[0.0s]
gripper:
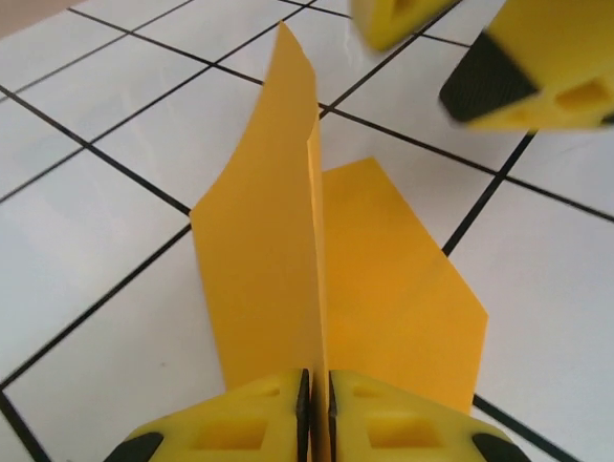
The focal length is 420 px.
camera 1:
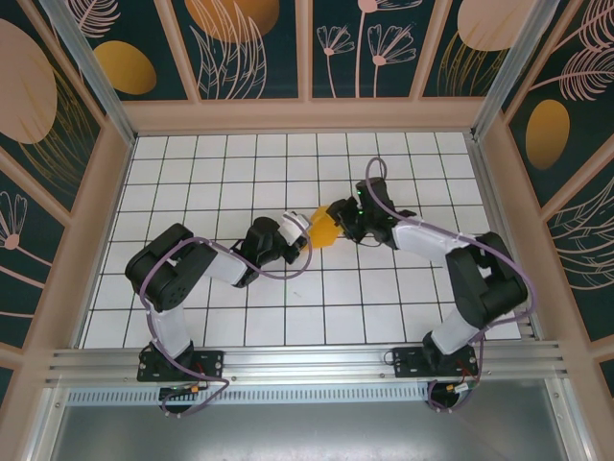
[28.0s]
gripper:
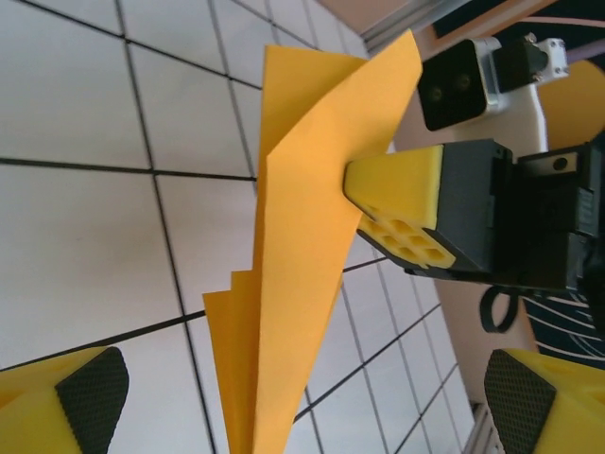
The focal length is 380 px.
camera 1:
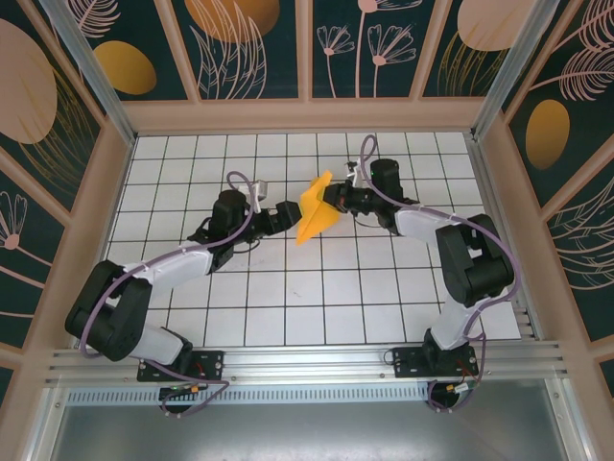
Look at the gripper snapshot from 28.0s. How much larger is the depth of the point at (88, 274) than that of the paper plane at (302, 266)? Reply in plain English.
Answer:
Measured from the camera, the point at (88, 274) sits behind the paper plane at (302, 266) by 66mm.
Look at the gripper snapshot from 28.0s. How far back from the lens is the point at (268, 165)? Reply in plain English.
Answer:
Seen from the camera, the point at (268, 165) lies at a depth of 129mm.
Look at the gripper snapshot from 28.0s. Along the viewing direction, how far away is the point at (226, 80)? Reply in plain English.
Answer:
The camera is separated from the point at (226, 80) by 340mm.
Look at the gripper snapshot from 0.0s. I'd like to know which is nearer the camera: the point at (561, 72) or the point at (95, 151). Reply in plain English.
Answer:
Comparing the point at (561, 72) and the point at (95, 151), the smaller distance from the camera belongs to the point at (561, 72).
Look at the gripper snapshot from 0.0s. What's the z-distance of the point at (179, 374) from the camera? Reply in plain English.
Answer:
Judging by eye, the point at (179, 374) is 146mm from the camera.
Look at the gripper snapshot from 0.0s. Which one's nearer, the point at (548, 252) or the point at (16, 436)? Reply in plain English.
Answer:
Looking at the point at (548, 252) and the point at (16, 436), what sits nearer the lens is the point at (16, 436).
